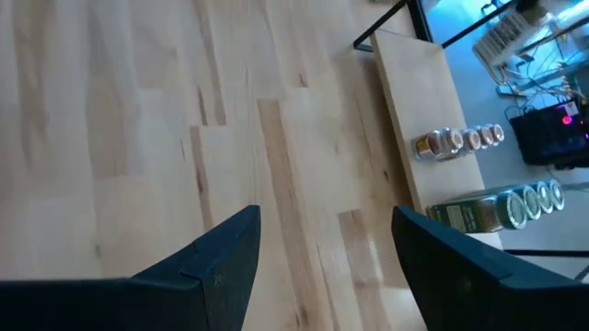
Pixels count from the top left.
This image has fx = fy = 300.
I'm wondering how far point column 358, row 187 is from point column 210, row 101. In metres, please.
My estimate is 0.233 metres.
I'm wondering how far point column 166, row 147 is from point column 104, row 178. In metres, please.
My estimate is 0.062 metres.
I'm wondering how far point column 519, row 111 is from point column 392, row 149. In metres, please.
My estimate is 3.154 metres.
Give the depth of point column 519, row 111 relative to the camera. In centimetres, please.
Maybe 288.1 centimetres.
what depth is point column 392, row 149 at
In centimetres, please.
Maybe 49.1 centimetres.
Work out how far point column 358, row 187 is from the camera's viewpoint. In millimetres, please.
I'd say 430 millimetres.
